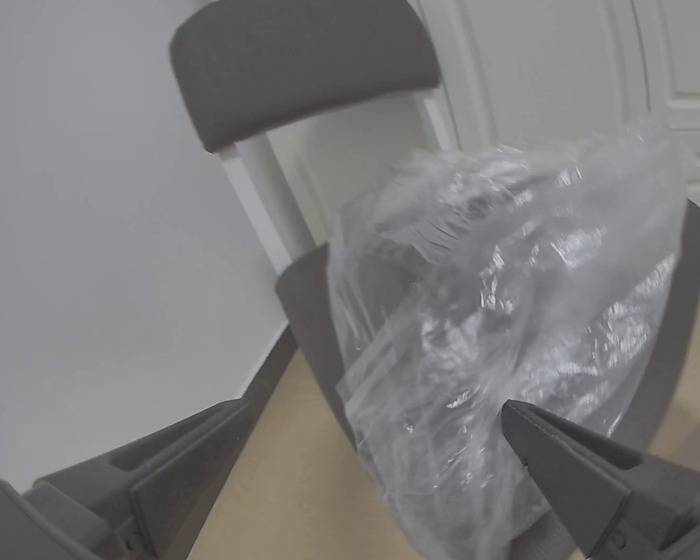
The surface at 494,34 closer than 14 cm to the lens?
no
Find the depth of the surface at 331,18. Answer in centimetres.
28.6 cm.
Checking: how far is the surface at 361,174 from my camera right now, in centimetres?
The depth is 56.7 cm.
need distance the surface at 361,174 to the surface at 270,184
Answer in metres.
Roughly 0.278 m.
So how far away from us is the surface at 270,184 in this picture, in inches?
Estimated at 27.8 in.
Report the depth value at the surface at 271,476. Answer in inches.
It's 22.0 in away.
